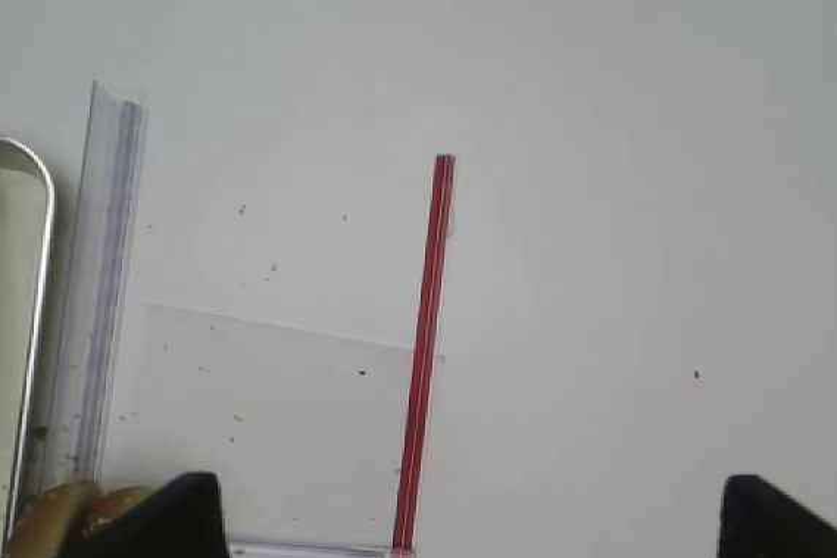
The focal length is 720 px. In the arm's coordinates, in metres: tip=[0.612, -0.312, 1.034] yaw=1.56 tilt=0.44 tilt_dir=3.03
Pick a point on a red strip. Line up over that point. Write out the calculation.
Red strip: at (415, 433)
Spot straight below the gripper: (443, 422)
Gap right in the picture ≈ -0.015 m
Gap up in the picture ≈ -0.006 m
Picture right, in the arm's axes = (cos(yaw), sin(yaw)) = (cos(1.56), sin(1.56)) = (0.011, 1.000)
Picture up, in the arm's axes = (-sin(yaw), cos(yaw)) = (-1.000, 0.011)
Move = gap right × picture right + gap up × picture up = -0.015 × (0.011, 1.000) + (-0.006) × (-1.000, 0.011) = (0.006, -0.015) m
New position = tip + move = (0.612, -0.312) + (0.006, -0.015) = (0.618, -0.327) m
Length of the move = √(0.006² + (-0.015)²) = 0.016 m
Lined up already (within 0.02 m)? 0.016 < 0.02, so yes
